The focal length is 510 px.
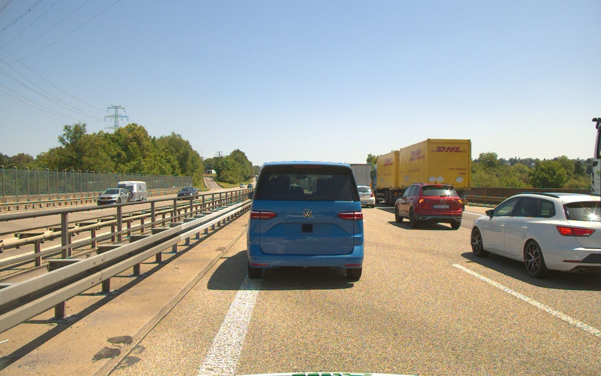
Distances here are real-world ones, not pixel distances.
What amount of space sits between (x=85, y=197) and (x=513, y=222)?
54.5 meters

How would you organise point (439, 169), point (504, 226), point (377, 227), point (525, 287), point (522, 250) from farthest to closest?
point (439, 169), point (377, 227), point (504, 226), point (522, 250), point (525, 287)

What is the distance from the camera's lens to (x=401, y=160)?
1382 inches

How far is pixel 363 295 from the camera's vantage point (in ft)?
23.4

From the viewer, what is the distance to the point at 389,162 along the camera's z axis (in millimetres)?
39656

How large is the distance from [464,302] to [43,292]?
503 cm

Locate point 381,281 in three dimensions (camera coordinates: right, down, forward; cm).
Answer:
(122, 148, 813)

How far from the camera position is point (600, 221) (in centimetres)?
798

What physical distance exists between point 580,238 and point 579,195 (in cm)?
93

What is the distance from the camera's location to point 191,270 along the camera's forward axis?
28.1 ft

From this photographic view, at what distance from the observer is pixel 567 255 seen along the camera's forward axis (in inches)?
316

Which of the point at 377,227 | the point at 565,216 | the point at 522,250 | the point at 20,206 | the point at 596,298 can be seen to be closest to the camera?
the point at 596,298

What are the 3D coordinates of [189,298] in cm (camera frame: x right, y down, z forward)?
(-155, 144, 676)

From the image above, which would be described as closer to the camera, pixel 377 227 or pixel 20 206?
pixel 377 227

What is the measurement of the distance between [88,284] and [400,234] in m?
12.2

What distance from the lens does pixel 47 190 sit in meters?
50.1

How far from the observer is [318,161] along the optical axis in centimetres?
807

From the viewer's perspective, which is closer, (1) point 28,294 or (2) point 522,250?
(1) point 28,294

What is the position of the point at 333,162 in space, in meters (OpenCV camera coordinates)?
(0.44, -0.33, 7.86)

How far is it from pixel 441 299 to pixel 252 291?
267 cm

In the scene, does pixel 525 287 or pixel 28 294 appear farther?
pixel 525 287

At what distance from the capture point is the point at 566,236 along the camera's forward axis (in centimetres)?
813

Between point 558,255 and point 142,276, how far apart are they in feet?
21.9
